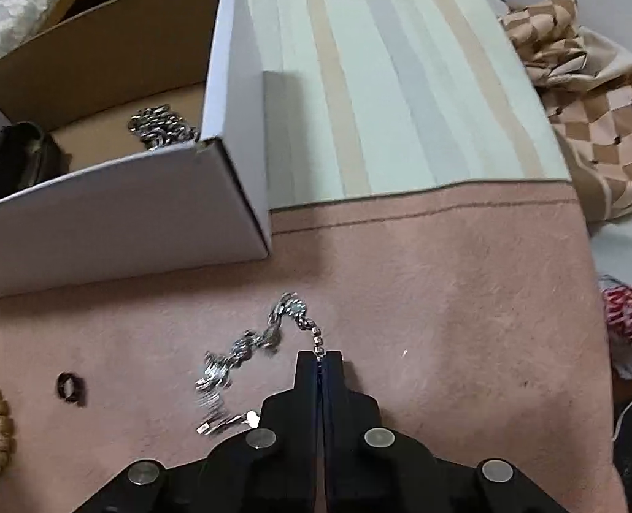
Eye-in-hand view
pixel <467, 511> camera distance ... 2.4 inches
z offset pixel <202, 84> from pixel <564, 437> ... 3.2 inches
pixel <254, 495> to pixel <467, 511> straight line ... 1.7 inches
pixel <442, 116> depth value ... 6.7 inches
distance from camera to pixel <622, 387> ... 18.4 inches
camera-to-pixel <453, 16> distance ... 7.7 inches
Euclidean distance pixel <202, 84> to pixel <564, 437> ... 9.6 inches
